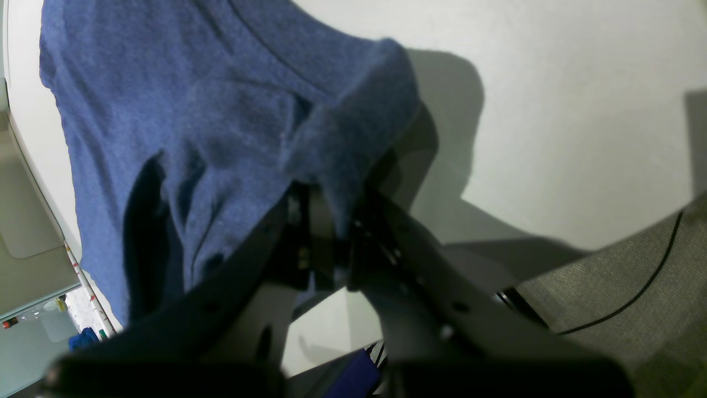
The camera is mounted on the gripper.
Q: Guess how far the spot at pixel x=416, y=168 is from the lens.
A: 5.1 in
